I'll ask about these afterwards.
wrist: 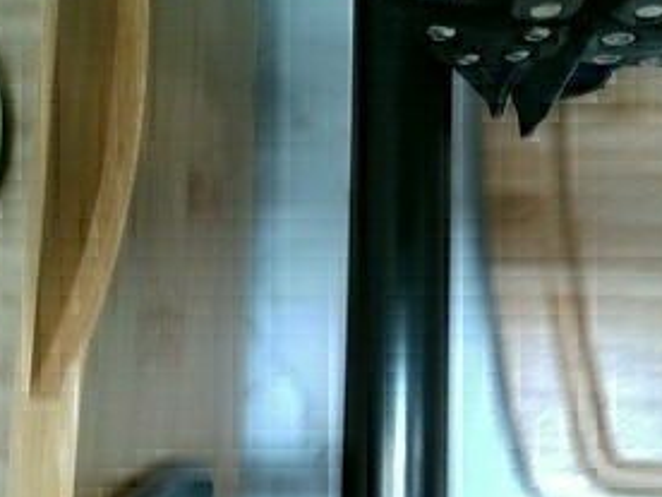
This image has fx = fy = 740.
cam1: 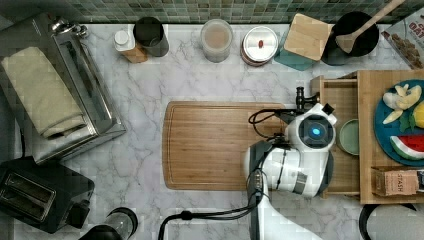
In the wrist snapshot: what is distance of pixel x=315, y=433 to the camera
23.1 cm
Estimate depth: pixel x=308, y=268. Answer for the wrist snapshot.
23.8 cm
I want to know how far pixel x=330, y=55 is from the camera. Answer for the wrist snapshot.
24.4 cm
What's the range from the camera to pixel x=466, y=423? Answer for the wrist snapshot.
22.3 cm
